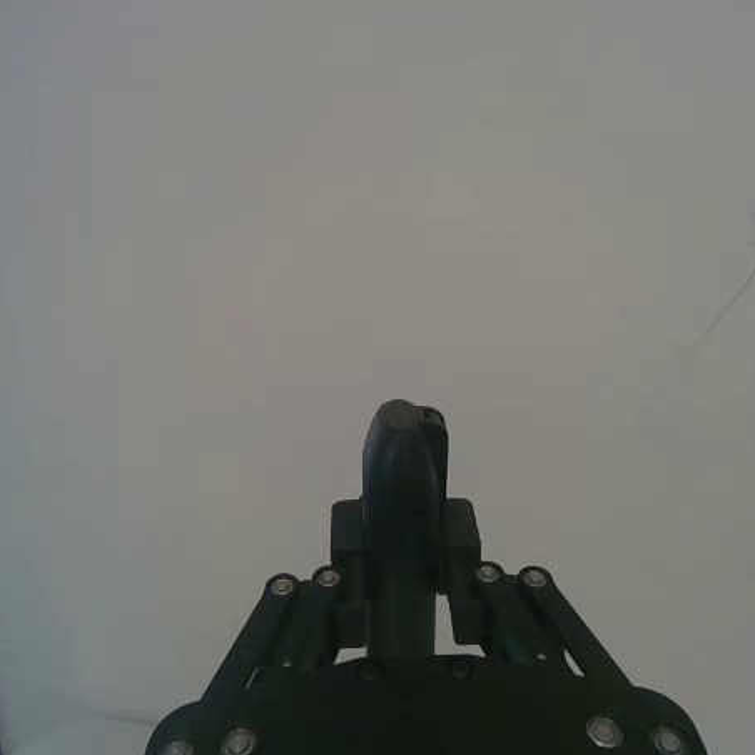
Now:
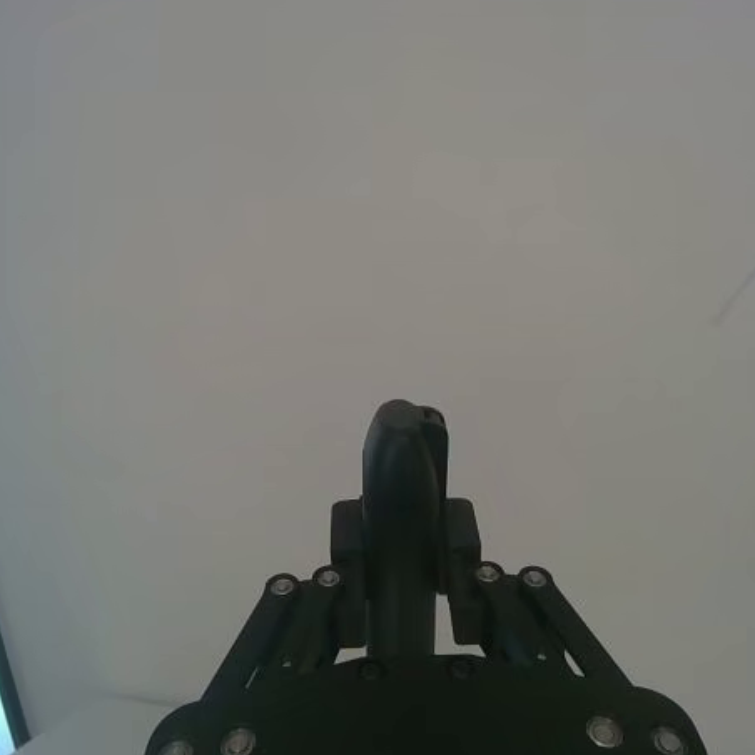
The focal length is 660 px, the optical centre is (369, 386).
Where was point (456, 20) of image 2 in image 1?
[449, 64]
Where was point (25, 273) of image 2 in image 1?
[17, 283]
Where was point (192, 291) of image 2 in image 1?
[184, 308]
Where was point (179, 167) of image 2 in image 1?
[176, 188]
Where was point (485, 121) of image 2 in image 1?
[473, 159]
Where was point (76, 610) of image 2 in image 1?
[52, 619]
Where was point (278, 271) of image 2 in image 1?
[268, 292]
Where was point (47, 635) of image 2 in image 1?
[22, 643]
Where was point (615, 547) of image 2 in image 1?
[585, 568]
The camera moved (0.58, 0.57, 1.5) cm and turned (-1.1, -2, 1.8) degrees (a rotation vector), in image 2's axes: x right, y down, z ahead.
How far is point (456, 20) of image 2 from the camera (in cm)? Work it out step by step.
Match in image 1: (449, 64)
Lens distortion: small
With the camera's turn undone = (449, 64) rotated by (1.1, 2, -1.8) degrees = (463, 44)
Parallax in y = 44 - 20 = 24 px
Pixels from centre = 44 - 386 = -342 px
Depth = (focal length * move down - pixels from centre * move ahead) / parallax = (660 * 0.57 - (-342) * 1.5) / 24 = (376.2 - (-513)) / 24 = 889.2 / 24 = 37.1 cm
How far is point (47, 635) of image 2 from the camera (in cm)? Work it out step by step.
Match in image 1: (22, 643)
Lens distortion: small
With the camera's turn undone = (22, 643) rotated by (1.1, 2, -1.8) degrees = (61, 634)
Parallax in x = 61 - 47 = 14 px
Pixels from centre = 61 - 369 = -308 px
Depth = (focal length * move right - pixels from centre * move ahead) / parallax = (660 * 0.58 - (-308) * 1.5) / 14 = (382.8 - (-462)) / 14 = 844.8 / 14 = 60.3 cm
